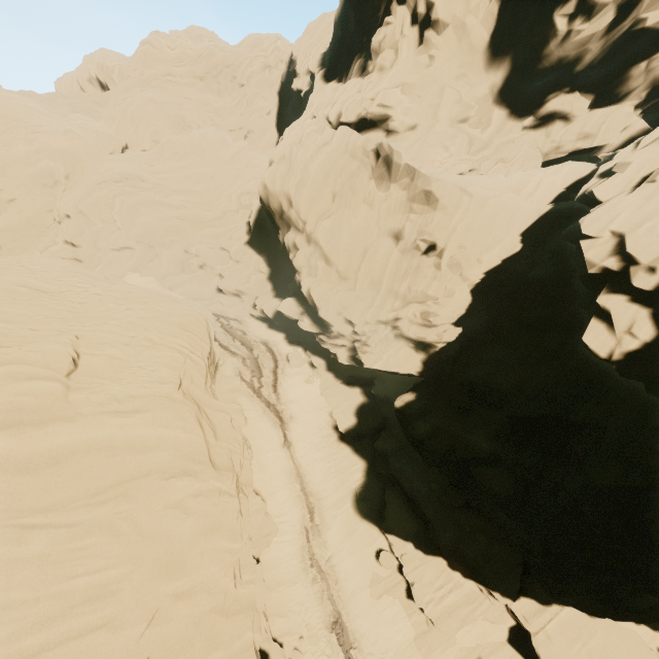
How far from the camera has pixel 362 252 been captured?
22562 mm

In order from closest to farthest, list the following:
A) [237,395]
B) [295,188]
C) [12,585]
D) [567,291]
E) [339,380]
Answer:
[12,585] < [567,291] < [295,188] < [237,395] < [339,380]

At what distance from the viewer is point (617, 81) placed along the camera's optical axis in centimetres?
2241

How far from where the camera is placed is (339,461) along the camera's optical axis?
24000 millimetres

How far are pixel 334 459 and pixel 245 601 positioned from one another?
39.0ft

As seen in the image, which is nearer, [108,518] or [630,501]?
[108,518]

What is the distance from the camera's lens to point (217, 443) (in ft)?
47.9

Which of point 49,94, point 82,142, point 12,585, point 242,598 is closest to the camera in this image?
point 12,585

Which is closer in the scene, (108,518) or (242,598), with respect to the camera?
(108,518)

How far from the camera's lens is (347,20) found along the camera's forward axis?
25047 mm

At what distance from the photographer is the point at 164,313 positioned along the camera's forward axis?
58.1 feet

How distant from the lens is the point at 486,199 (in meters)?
18.0

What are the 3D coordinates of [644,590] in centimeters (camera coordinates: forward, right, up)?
(1270, 1213, -1006)

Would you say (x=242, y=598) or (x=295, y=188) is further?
(x=295, y=188)

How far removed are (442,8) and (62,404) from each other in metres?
27.6

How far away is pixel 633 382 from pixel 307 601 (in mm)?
19426

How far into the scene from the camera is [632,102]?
23016 mm

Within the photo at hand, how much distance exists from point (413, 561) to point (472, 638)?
446cm

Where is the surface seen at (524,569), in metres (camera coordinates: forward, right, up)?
(18.25, 10.81, -13.32)

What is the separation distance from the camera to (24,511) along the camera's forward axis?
9492mm

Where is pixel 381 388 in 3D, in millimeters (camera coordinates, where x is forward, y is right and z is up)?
(27328, 4313, -4911)

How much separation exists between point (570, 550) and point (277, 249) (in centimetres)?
2749

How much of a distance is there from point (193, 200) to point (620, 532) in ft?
132
